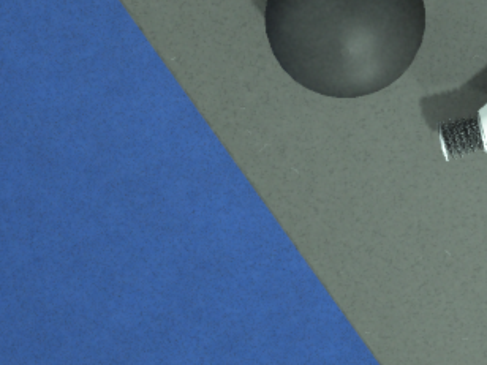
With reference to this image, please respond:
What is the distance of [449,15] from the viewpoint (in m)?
0.346

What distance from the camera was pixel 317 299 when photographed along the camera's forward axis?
1.573 m

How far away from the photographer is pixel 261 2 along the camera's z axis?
0.351 metres

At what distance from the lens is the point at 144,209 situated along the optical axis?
1.505 meters
